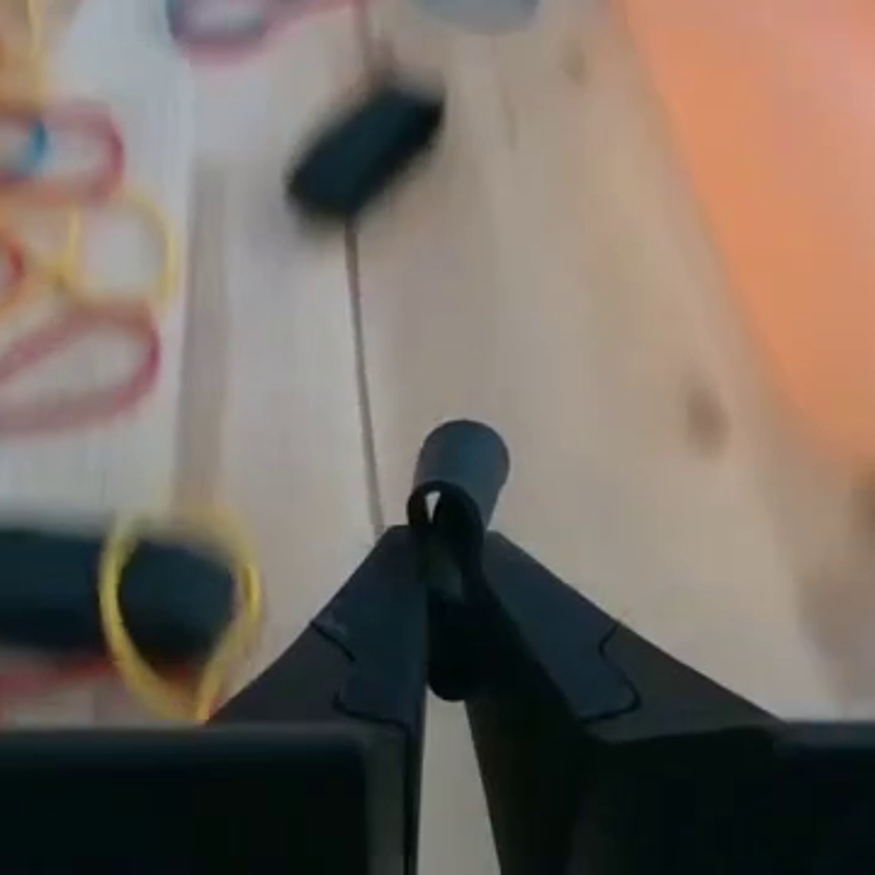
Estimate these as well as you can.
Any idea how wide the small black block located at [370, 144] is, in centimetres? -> Roughly 2.5 cm
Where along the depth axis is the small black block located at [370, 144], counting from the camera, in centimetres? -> Roughly 22.2 cm
